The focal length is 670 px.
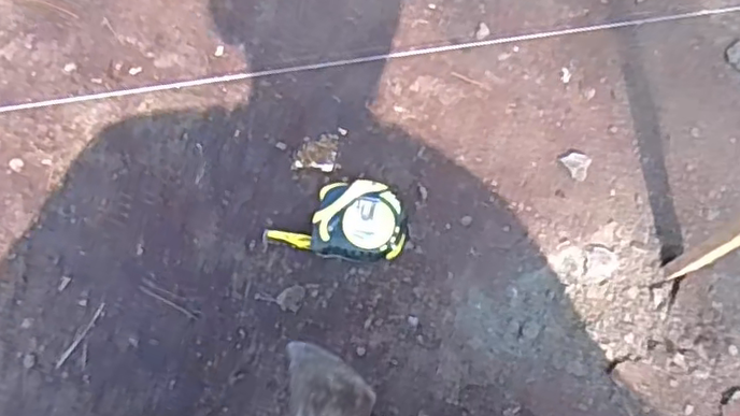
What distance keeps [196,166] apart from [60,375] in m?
0.212

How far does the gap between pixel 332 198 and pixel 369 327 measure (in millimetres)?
116

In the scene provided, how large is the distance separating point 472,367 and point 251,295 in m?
0.202

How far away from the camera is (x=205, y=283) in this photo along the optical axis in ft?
1.947

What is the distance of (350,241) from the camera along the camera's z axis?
0.569 meters

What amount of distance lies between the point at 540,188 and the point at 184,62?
36.0 cm

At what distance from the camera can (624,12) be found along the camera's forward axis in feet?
2.278

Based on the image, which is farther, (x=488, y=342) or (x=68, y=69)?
(x=68, y=69)

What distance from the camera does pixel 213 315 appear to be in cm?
58.5

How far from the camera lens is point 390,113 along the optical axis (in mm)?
652

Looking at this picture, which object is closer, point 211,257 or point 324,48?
point 211,257

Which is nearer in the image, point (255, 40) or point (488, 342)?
point (488, 342)

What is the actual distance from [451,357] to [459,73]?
0.278 metres

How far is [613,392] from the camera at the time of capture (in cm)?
57.3

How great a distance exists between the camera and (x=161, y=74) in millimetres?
650

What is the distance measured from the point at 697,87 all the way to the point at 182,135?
1.643 ft

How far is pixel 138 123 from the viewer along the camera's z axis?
0.628m

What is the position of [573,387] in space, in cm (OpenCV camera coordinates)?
(17.4, 15.3, 57.3)

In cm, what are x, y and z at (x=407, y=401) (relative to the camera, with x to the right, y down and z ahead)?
(3.1, 16.1, 56.1)

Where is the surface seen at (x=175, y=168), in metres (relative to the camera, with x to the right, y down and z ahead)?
(-0.179, -0.037, 0.621)

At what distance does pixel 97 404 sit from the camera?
1.826 feet
